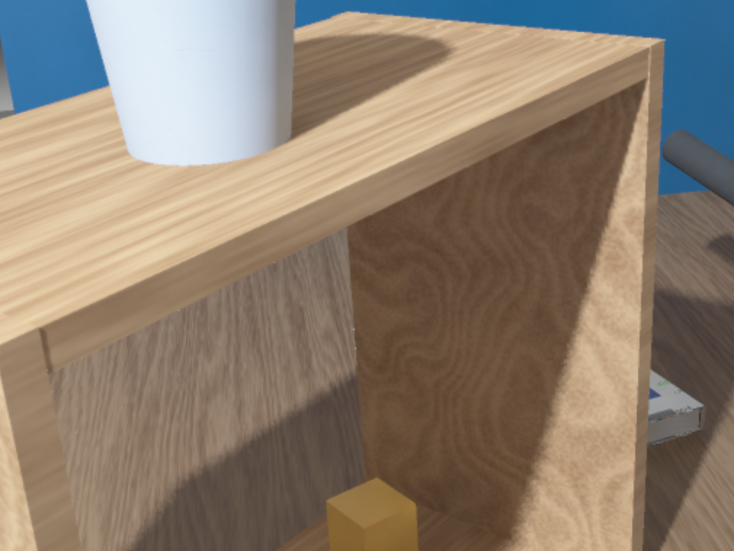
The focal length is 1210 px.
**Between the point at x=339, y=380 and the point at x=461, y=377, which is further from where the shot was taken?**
the point at x=339, y=380

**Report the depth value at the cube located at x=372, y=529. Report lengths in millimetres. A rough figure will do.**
570mm

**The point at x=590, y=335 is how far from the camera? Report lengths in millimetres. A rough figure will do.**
530mm

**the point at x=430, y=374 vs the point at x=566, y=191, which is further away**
the point at x=430, y=374

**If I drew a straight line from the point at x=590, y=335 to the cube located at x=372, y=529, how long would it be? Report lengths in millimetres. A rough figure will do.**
140mm

